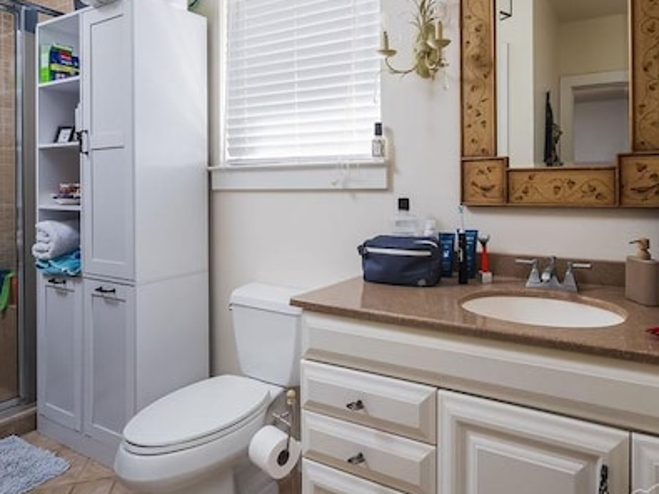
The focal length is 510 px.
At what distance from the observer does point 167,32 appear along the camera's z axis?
2.01 meters

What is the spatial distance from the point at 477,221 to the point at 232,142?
111 cm

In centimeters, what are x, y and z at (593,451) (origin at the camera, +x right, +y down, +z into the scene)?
(50, 39, 105)

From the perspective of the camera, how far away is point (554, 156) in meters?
1.63

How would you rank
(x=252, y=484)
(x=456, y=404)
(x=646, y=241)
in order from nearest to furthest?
(x=456, y=404), (x=646, y=241), (x=252, y=484)

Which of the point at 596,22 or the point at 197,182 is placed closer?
the point at 596,22

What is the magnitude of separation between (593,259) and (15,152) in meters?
2.62

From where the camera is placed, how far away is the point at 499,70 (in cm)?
170

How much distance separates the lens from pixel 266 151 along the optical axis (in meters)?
2.17

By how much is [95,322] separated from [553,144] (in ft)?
6.07

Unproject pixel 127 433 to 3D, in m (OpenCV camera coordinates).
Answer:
(-0.63, 0.57, 1.52)

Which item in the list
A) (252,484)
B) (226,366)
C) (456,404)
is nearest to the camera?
(456,404)

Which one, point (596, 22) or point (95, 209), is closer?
point (596, 22)

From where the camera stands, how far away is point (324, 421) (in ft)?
4.43

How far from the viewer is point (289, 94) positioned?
210 cm

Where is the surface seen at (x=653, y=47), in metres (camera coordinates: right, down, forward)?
(0.88, -0.55, 1.50)

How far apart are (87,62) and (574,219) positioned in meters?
1.94

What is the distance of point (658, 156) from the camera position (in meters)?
1.51

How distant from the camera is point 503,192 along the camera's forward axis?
66.9 inches

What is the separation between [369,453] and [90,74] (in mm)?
1818

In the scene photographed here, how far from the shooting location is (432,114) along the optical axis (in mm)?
1807

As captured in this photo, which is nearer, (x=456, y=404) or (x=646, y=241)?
(x=456, y=404)

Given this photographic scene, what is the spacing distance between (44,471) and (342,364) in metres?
1.58
